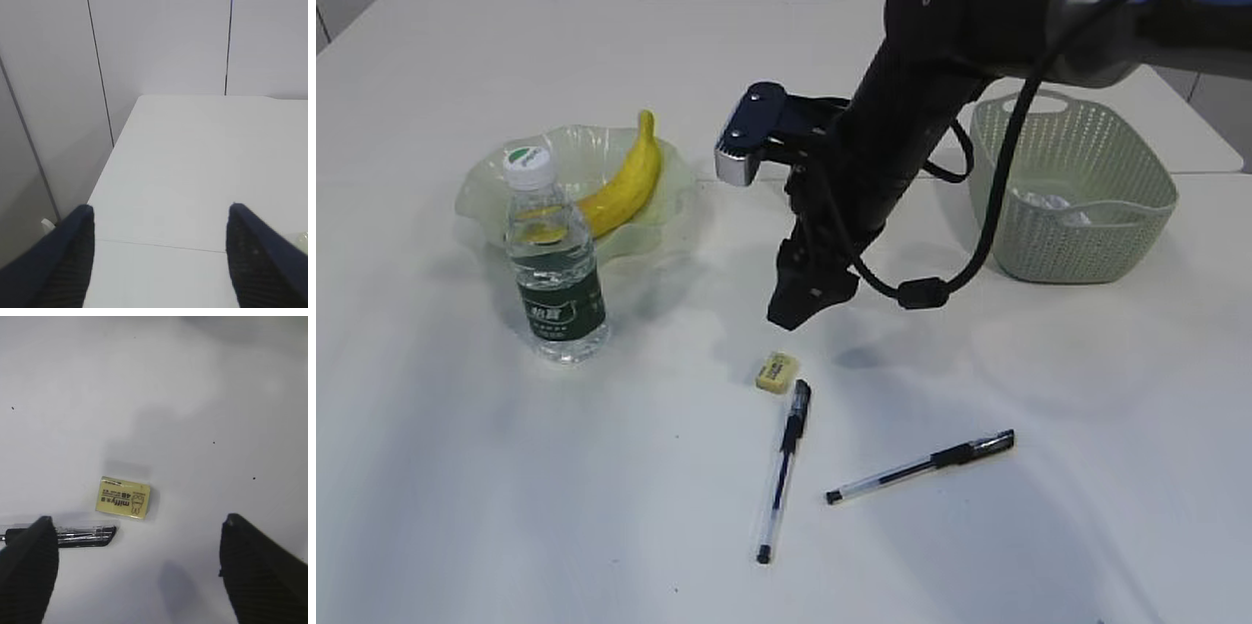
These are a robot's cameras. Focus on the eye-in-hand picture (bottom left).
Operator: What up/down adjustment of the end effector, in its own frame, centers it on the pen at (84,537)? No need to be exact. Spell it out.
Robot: Fifty-six millimetres down
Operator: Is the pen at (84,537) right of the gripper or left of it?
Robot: Left
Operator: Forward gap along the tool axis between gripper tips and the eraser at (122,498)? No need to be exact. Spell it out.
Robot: Seventy-one millimetres
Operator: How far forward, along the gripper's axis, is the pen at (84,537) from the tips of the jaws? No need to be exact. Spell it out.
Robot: Sixty-three millimetres
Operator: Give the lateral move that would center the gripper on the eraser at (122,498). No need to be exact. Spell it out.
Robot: Nine millimetres left
